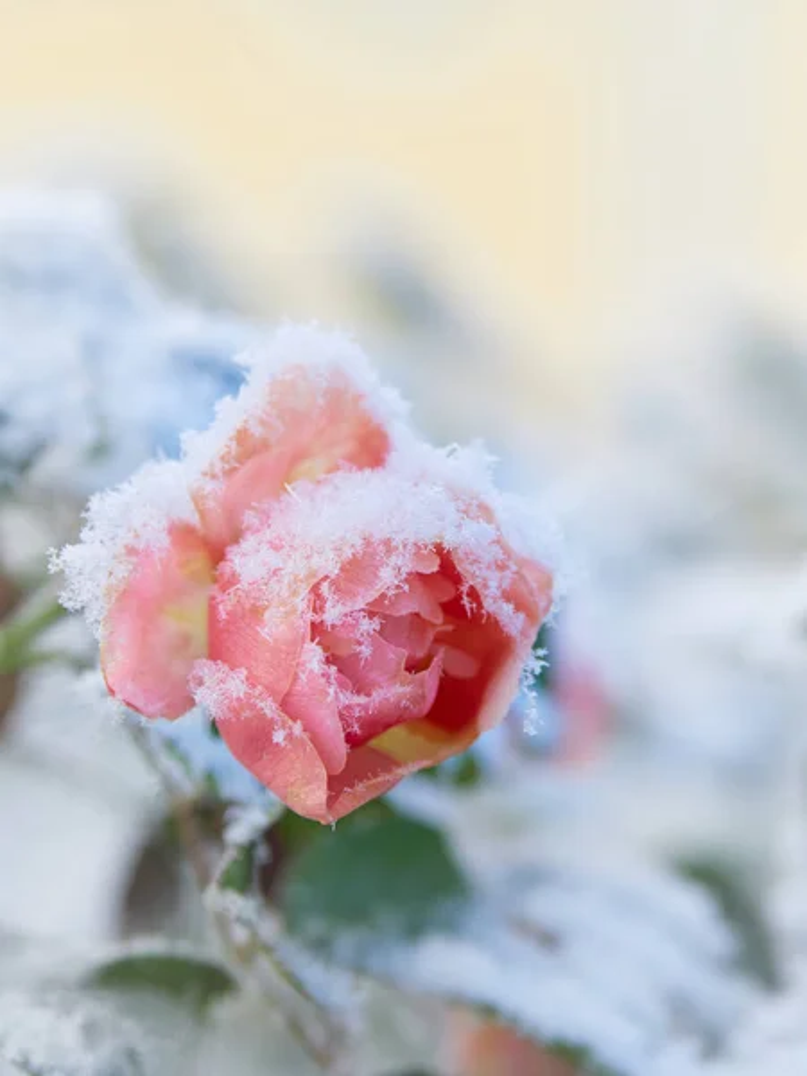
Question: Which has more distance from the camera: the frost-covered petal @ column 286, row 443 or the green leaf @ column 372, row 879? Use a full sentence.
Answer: Of the green leaf @ column 372, row 879 and the frost-covered petal @ column 286, row 443, the one farther from the camera is the green leaf.

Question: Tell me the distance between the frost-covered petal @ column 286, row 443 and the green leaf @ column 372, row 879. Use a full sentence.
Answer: The vector from the frost-covered petal @ column 286, row 443 to the green leaf @ column 372, row 879 has a length of 0.098 m.

